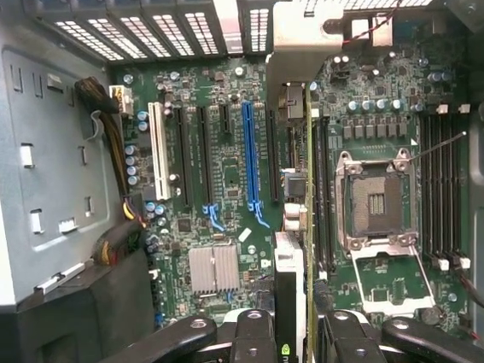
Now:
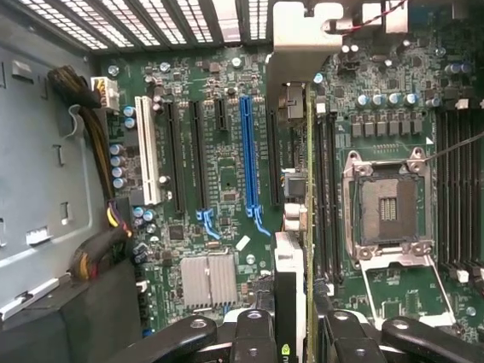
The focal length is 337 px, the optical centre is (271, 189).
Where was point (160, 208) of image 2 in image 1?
[169, 203]
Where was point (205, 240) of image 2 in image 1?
[210, 232]
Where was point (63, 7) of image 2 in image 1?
[90, 27]
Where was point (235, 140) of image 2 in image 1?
[237, 142]
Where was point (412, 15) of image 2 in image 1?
[397, 30]
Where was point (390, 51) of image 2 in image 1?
[378, 61]
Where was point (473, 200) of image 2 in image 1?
[453, 196]
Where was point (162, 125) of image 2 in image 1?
[172, 128]
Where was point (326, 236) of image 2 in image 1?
[320, 228]
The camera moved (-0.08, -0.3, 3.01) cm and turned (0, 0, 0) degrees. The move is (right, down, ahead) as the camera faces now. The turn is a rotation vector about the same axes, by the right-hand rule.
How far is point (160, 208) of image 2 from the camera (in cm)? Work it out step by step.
Same point in image 1: (169, 203)
Lens distortion: small
With the camera's turn undone = (169, 203) rotated by (0, 0, 0) degrees = (169, 203)
Disparity in x = 169 - 160 = 9 px, too small to triangulate
Estimated depth ≈ 28.5 cm
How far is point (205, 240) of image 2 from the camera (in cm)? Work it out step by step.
Same point in image 1: (210, 232)
Lens distortion: small
With the camera's turn undone = (210, 232) rotated by (0, 0, 0) degrees = (210, 232)
Disparity in y = 232 - 240 = -8 px, too small to triangulate
Estimated depth ≈ 28.8 cm
